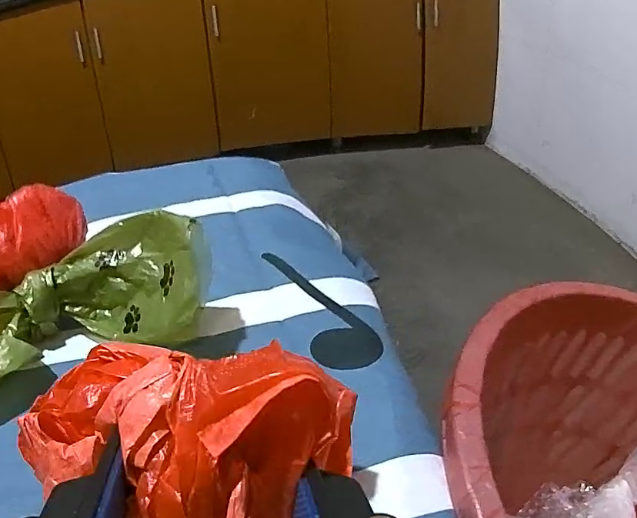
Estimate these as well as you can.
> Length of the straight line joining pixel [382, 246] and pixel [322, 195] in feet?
My estimate is 1.1 feet.
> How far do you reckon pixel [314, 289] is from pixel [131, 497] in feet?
About 0.7 feet apart.
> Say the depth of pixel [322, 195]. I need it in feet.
That's 4.9 feet.
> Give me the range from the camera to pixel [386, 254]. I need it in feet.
4.0 feet.
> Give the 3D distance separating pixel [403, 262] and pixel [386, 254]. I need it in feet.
Looks like 0.2 feet.
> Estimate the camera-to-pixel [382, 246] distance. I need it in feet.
Pixel [382, 246] sits about 4.1 feet away.
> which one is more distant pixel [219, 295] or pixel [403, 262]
Pixel [403, 262], by depth.
